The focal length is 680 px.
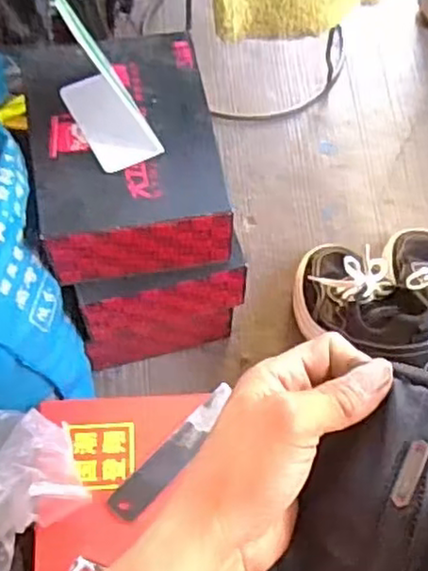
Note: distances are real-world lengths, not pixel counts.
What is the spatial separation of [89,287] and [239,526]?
40.9 centimetres

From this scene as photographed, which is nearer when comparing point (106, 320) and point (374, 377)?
point (374, 377)

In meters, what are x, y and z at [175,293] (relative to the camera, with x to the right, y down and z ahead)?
(-0.038, 0.010, 0.706)

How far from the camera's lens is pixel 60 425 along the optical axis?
0.617 metres

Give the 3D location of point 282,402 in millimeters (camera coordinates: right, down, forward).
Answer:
(30, 51, 292)

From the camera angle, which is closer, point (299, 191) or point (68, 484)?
point (68, 484)

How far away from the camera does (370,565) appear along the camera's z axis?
0.993ft

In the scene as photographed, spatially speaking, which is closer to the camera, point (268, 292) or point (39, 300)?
point (39, 300)

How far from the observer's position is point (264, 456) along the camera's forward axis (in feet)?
0.931

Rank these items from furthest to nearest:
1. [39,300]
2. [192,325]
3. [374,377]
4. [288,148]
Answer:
[288,148] → [192,325] → [39,300] → [374,377]

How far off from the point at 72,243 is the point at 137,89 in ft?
0.560

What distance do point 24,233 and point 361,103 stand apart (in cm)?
53.9

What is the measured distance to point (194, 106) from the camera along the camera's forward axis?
67.1 cm

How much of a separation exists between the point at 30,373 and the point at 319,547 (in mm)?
382

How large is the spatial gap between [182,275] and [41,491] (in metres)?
0.253

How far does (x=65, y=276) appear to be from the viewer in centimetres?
64.7

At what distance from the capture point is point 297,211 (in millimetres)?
892

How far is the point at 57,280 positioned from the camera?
25.54 inches

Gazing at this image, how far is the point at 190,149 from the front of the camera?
0.646 meters

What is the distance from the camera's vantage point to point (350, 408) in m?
0.311

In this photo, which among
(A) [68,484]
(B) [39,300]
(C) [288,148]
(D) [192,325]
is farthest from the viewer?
(C) [288,148]

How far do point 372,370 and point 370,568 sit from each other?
9.5 cm

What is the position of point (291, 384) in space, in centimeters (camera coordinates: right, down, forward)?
(3.8, 4.9, 33.2)
